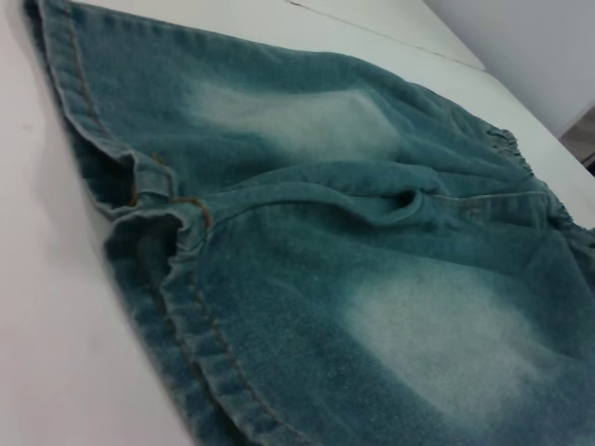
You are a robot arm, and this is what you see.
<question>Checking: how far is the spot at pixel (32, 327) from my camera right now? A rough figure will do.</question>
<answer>Approximately 19 centimeters.</answer>
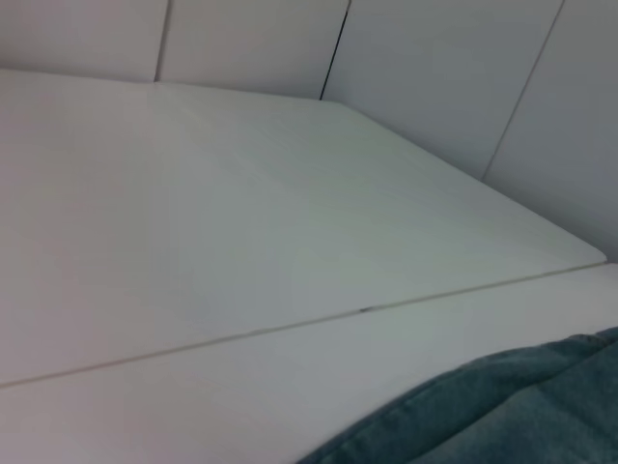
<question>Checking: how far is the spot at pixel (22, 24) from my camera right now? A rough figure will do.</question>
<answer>Approximately 77 centimeters.</answer>
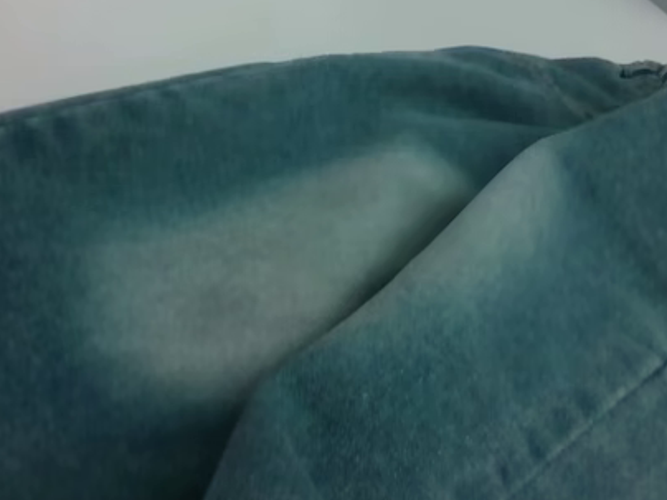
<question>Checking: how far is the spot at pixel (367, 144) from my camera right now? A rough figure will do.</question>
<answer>Approximately 38 centimeters.</answer>
